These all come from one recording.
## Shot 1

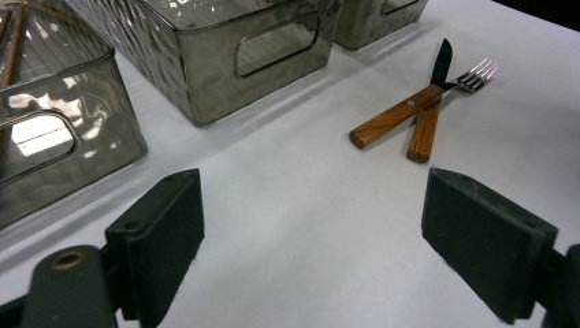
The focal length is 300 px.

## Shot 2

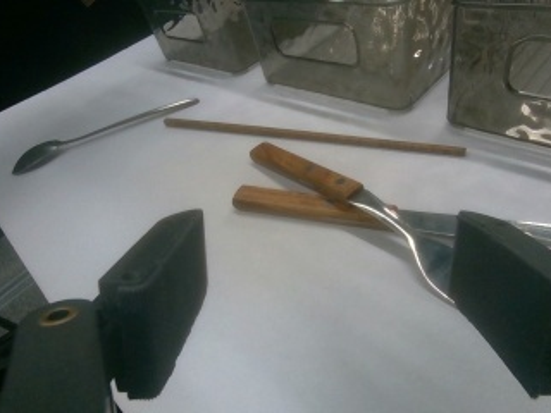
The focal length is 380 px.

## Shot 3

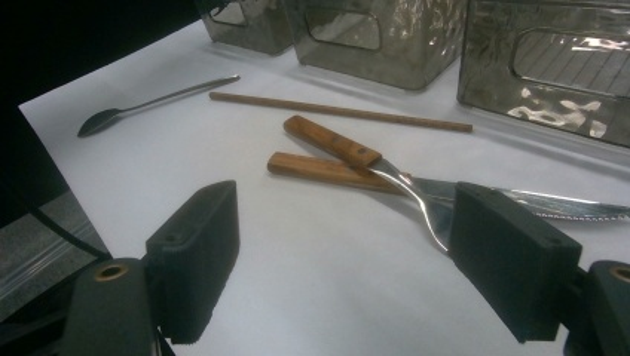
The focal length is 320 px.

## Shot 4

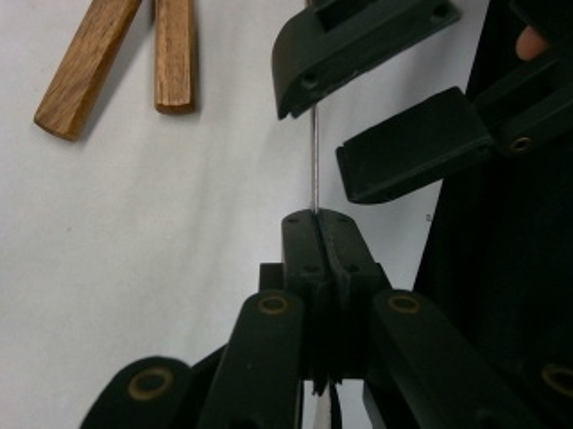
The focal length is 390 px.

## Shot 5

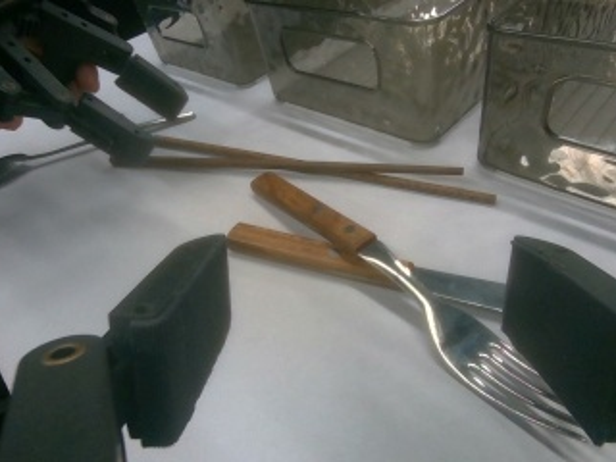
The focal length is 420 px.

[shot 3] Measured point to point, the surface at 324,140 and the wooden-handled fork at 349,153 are 2.7 cm apart.
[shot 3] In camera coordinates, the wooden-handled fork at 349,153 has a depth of 20.4 cm.
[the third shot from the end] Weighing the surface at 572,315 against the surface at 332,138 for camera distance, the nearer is the surface at 572,315.
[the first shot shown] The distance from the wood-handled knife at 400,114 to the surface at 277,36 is 15.2 cm.
